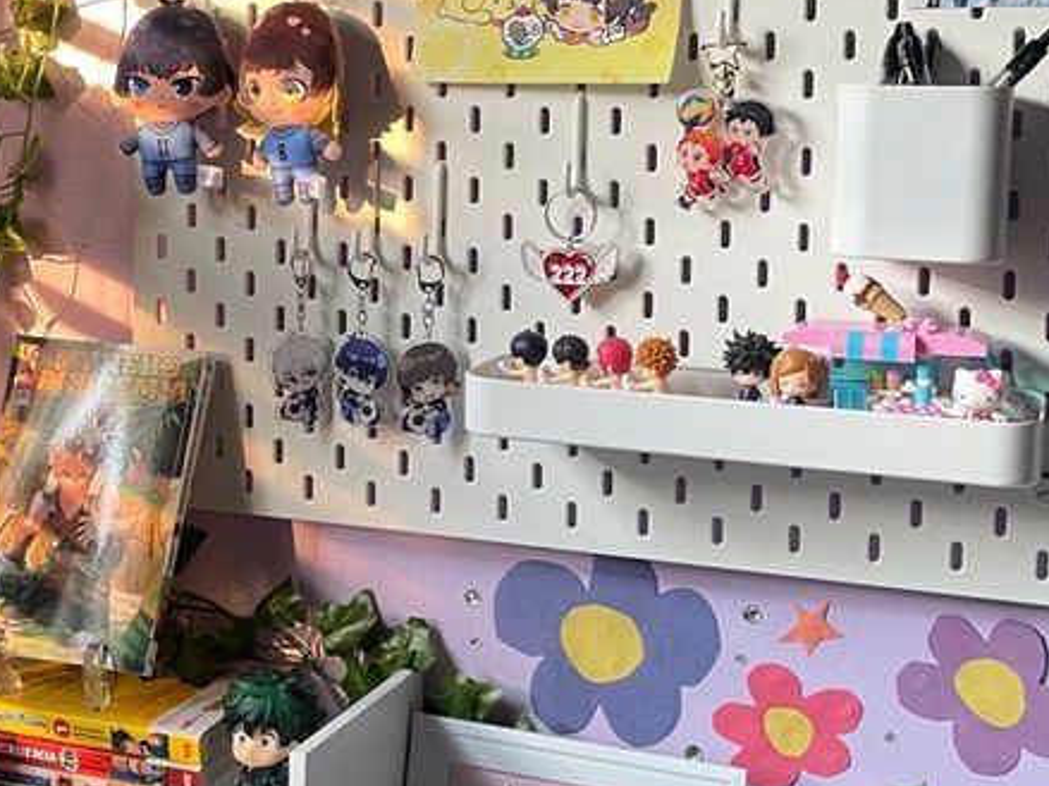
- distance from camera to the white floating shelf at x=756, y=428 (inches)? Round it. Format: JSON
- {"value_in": 51}
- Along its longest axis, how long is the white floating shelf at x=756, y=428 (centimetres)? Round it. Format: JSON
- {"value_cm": 27}
